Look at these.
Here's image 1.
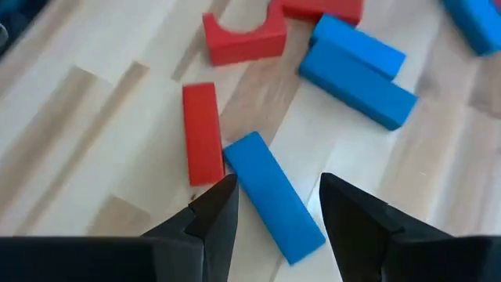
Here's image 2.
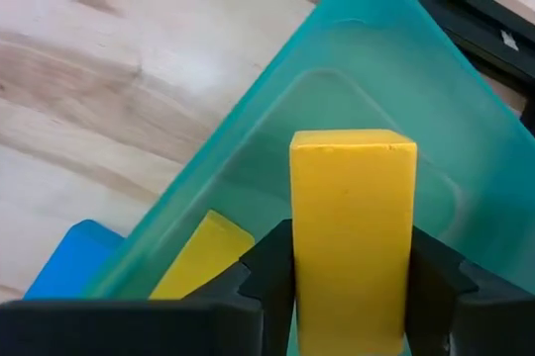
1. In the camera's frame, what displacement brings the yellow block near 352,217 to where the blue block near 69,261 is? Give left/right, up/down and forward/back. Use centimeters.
Left by 11 cm, down by 2 cm, forward by 5 cm
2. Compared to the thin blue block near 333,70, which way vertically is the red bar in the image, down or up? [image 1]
Down
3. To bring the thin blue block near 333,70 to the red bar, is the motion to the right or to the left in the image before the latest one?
Left
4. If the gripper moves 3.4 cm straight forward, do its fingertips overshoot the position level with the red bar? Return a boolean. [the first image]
False
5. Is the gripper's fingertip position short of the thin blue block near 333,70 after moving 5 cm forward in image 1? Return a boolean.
True
